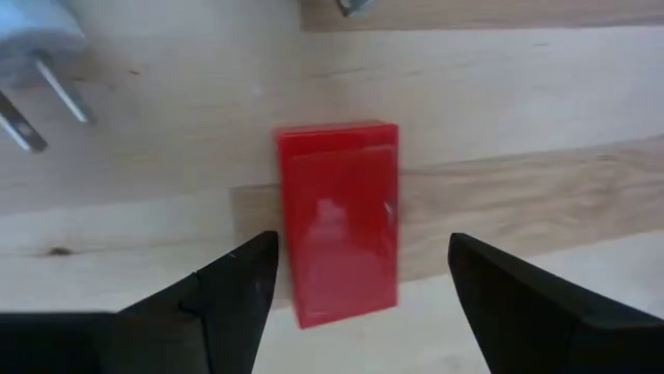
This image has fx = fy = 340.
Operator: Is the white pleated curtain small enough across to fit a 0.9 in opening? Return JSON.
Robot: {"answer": null}
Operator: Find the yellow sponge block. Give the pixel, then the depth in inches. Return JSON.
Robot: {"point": null, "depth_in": null}
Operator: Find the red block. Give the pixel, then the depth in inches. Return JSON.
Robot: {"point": [339, 220], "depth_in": 3.7}
